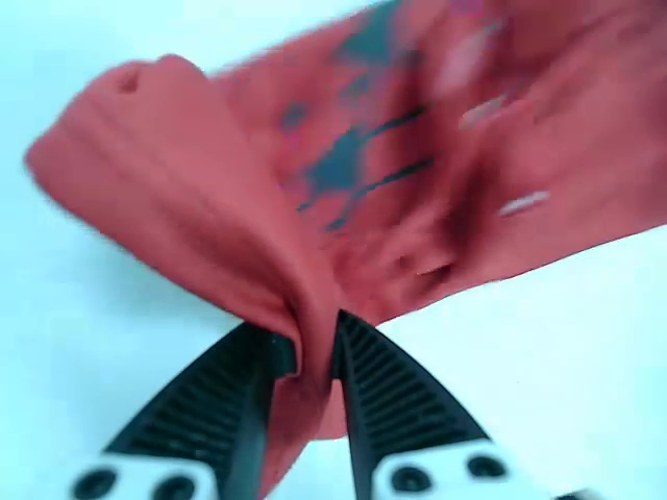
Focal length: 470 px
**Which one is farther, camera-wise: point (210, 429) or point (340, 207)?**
Point (340, 207).

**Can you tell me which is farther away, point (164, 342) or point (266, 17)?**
Point (164, 342).

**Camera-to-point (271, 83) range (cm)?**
18.7 cm.

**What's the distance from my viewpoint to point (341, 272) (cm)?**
20.6 cm.

